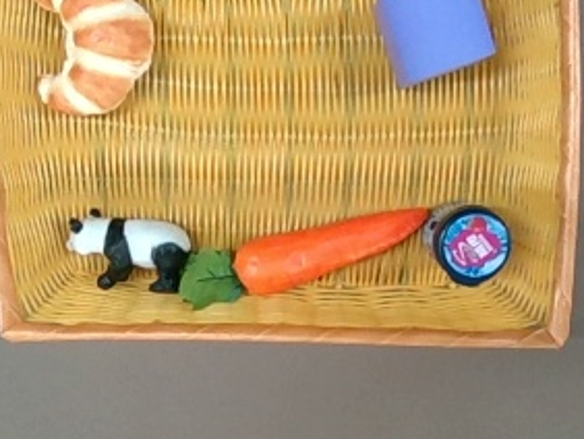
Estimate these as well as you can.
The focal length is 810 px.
Give the depth of pixel (464, 433) relative to the camera. -> 613 millimetres
quick q: pixel (340, 406) under 300 millimetres from the cam? Reply YES or NO. -> NO
What distance separates pixel (266, 127) from the camera? -> 592 millimetres
